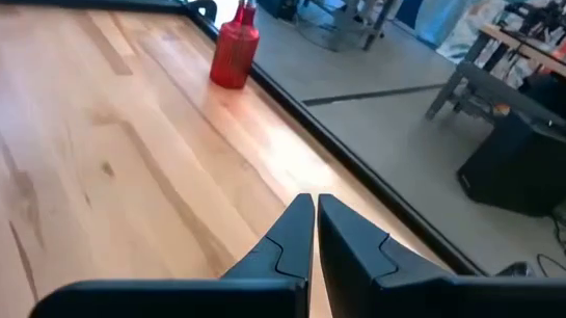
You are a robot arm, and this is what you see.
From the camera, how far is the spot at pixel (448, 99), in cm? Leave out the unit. 278.8
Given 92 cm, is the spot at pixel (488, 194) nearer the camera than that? nope
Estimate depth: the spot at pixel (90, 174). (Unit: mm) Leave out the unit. 326
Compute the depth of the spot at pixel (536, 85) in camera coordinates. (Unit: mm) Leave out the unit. 2576
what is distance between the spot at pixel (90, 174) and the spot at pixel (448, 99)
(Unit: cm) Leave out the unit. 296.5
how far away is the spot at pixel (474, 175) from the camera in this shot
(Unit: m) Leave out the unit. 2.142
